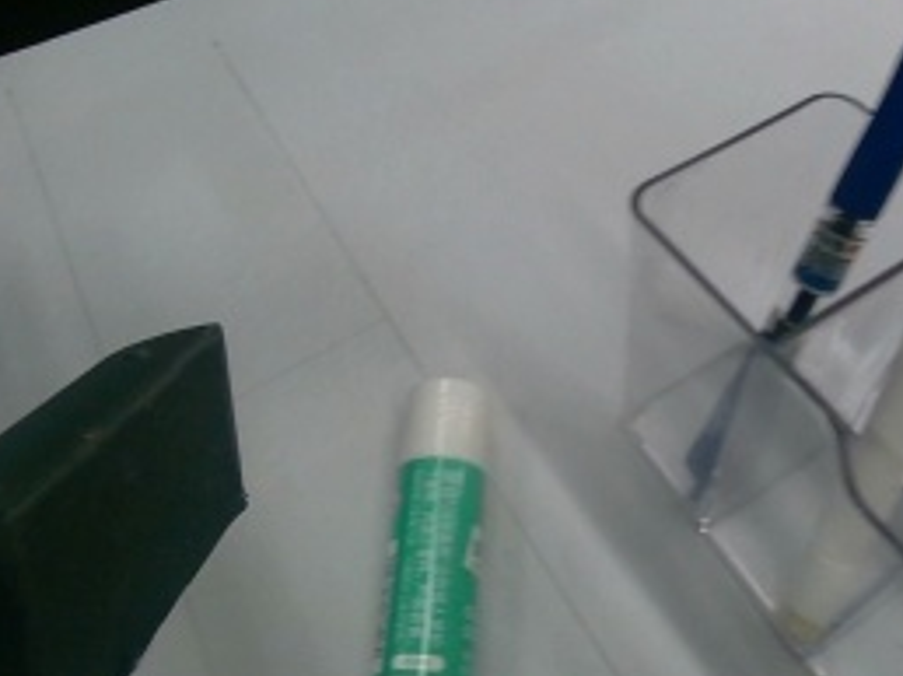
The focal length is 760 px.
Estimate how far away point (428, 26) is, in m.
0.367
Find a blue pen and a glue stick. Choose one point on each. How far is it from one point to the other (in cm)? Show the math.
Blue pen: pixel (862, 187), depth ≈ 16.3 cm
Glue stick: pixel (432, 562), depth ≈ 19.5 cm
Difference across the image ≈ 13.3 cm
Depth difference = 19.5 − 16.3 = 3.2 cm
Distance = √(difference across the image² + depth difference²) = √(13.3² + 3.2²) = 13.7 cm
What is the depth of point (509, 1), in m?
0.374
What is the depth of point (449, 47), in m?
0.357
